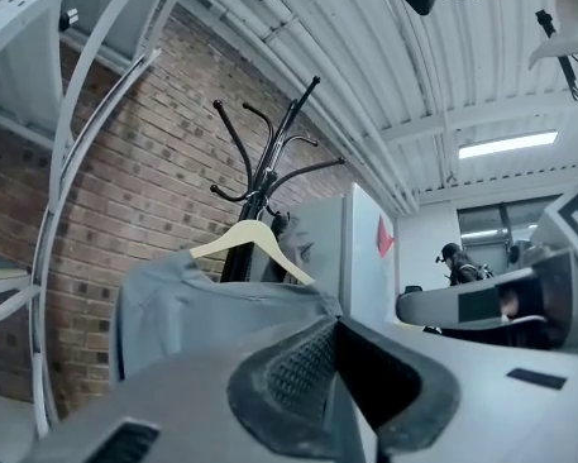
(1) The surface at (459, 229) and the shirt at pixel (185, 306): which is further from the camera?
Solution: surface at (459, 229)
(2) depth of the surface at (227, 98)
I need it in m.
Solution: 1.00
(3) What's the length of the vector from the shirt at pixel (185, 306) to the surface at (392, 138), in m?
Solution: 2.26
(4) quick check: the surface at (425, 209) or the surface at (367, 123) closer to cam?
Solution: surface at (367, 123)
